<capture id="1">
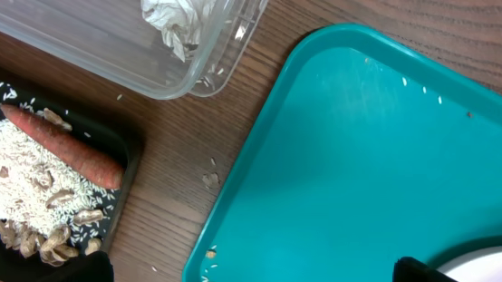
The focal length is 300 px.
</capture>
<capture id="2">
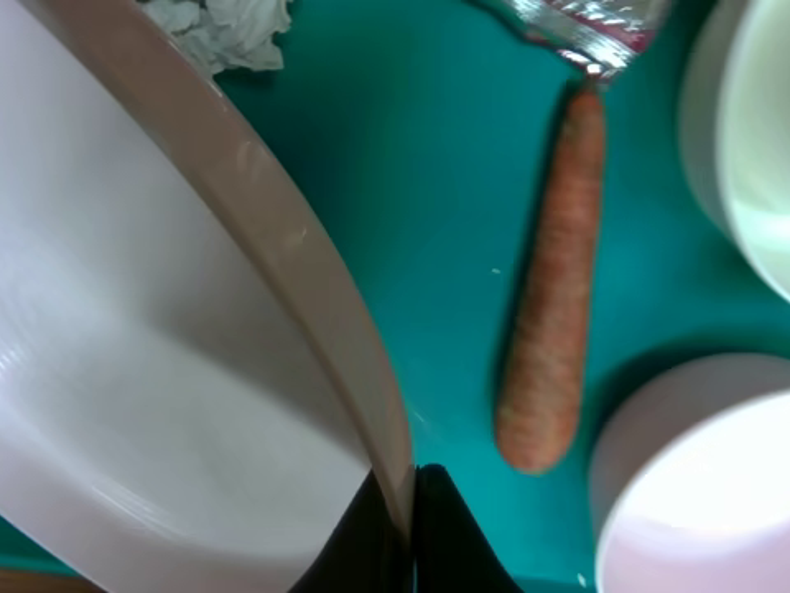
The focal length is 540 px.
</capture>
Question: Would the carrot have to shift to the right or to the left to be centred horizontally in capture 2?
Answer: left

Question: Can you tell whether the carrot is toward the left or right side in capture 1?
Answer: left

